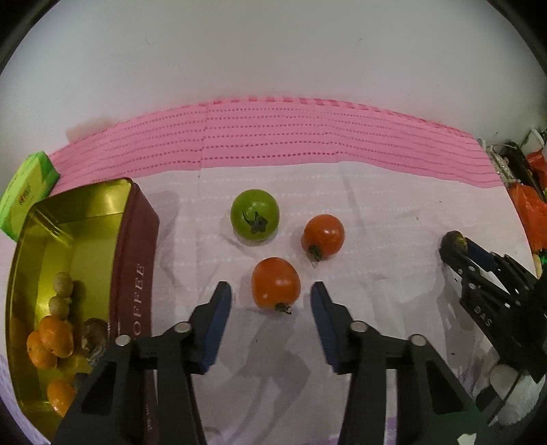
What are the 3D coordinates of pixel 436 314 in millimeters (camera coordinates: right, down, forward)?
(151, 75, 140)

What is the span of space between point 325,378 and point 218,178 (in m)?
0.192

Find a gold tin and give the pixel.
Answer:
(82, 209)

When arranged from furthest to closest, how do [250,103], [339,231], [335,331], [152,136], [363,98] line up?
[363,98] → [250,103] → [152,136] → [339,231] → [335,331]

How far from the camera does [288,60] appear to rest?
22.5 cm

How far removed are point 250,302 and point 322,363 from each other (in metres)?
0.068

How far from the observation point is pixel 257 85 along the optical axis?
0.256 meters

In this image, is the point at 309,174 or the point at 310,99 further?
the point at 310,99

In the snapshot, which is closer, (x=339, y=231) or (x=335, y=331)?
(x=335, y=331)

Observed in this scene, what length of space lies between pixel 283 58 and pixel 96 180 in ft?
0.981

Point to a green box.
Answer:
(26, 195)

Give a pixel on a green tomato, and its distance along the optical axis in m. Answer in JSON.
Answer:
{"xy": [255, 216], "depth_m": 0.142}

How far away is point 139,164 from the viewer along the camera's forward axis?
20.2cm

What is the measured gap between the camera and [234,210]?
0.483 feet

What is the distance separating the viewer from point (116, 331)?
0.276 ft

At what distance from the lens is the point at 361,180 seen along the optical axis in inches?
7.97

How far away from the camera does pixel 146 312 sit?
0.410 ft

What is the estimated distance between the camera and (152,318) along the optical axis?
5.14 inches

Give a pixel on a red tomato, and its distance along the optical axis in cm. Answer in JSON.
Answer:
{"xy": [275, 287], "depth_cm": 12.4}

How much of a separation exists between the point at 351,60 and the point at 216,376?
40.4cm

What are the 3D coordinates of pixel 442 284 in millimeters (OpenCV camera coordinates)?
(169, 52, 154)
